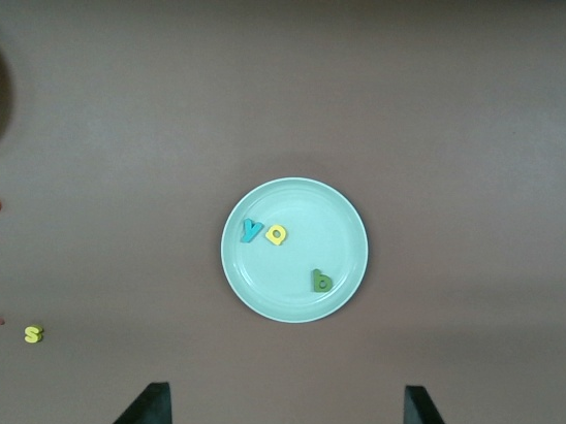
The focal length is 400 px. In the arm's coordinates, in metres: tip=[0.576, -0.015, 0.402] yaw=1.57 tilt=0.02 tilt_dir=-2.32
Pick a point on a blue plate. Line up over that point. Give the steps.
Blue plate: at (295, 272)
Where the gripper would land: (312, 263)
Error right in the picture ≈ -0.023 m
Error up in the picture ≈ -0.013 m
Picture right, in the arm's axes = (cos(yaw), sin(yaw)) = (cos(1.57), sin(1.57)) = (0.001, 1.000)
Picture up, in the arm's axes = (-sin(yaw), cos(yaw)) = (-1.000, 0.001)
Move = error right · picture right + error up · picture up = -0.023 · (0.001, 1.000) + (-0.013) · (-1.000, 0.001) = (0.013, -0.023) m
New position = tip + move = (0.576, -0.015) + (0.013, -0.023) = (0.589, -0.038) m
Length of the move = √(0.013² + (-0.023)²) = 0.026 m
Already lined up (within 0.02 m)? 0.026 ≥ 0.02, so no
